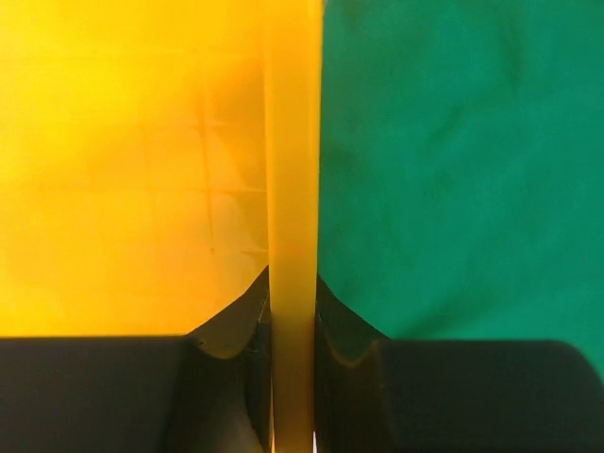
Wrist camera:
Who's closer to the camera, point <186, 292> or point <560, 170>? point <560, 170>
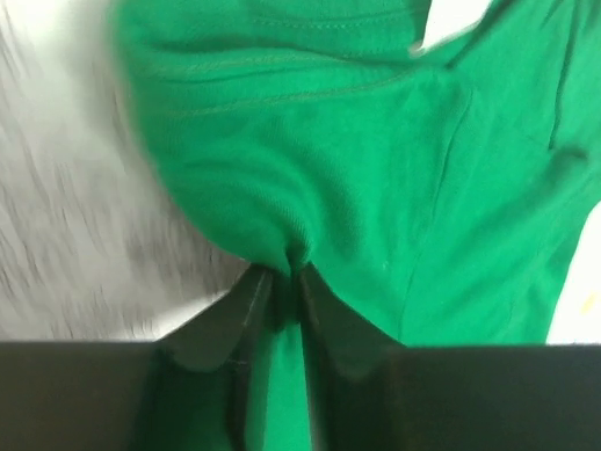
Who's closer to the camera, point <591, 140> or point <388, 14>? point <388, 14>
